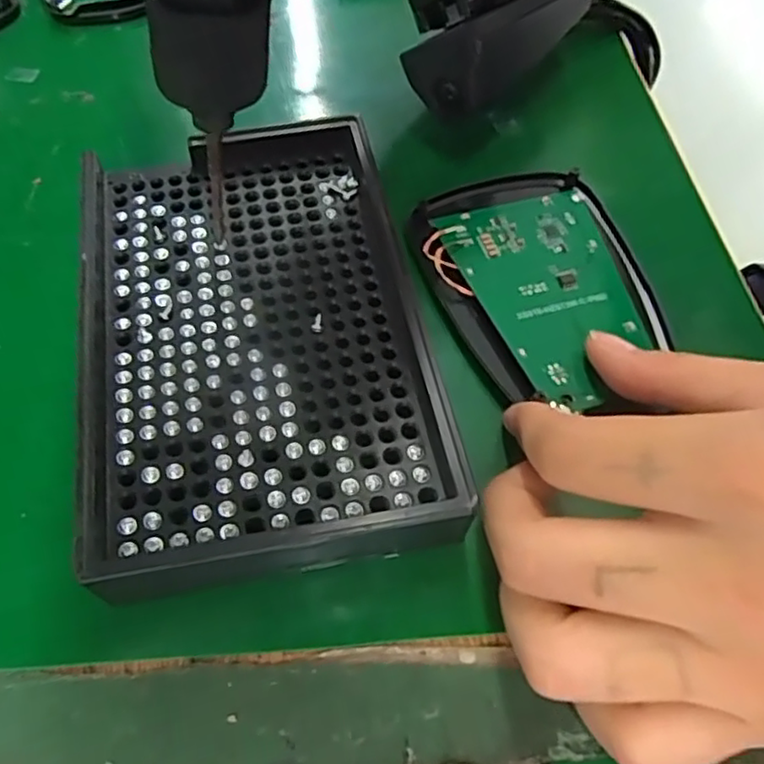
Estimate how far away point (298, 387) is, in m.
0.172
